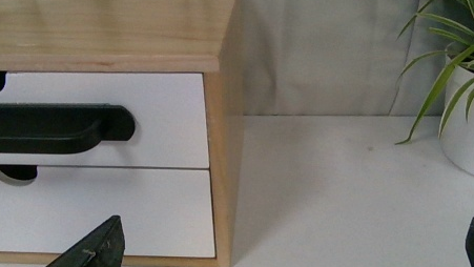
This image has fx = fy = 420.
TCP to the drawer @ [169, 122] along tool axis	189 mm
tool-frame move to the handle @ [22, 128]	left: 167 mm, down: 71 mm, forward: 172 mm
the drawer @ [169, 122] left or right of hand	left
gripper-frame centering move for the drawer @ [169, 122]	left: 68 mm, down: 75 mm
